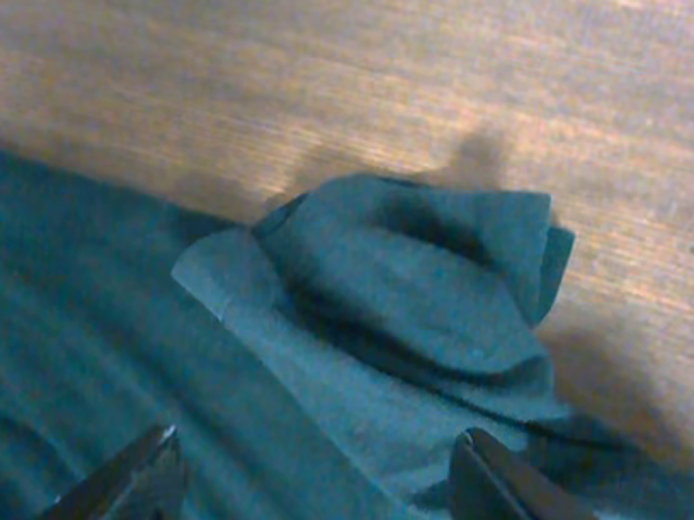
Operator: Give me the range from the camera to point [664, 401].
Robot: 0.21 m
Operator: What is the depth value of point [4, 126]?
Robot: 0.23 m
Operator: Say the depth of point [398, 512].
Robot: 0.20 m
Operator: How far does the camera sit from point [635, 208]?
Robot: 0.21 m
